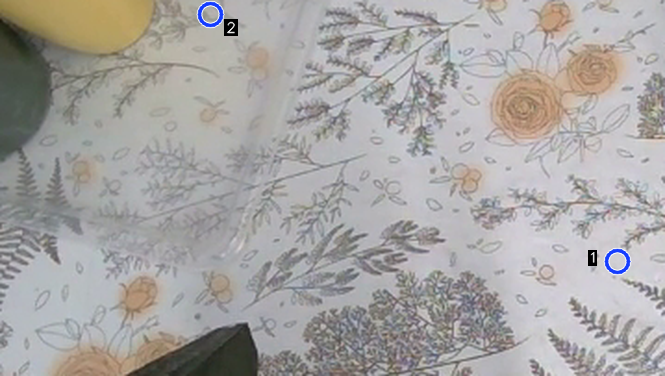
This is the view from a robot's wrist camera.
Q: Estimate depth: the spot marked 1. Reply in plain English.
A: Its depth is about 15 in.
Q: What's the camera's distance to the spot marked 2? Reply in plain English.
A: Close to 20 in.
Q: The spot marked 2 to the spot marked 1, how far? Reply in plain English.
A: My estimate is 11 in.
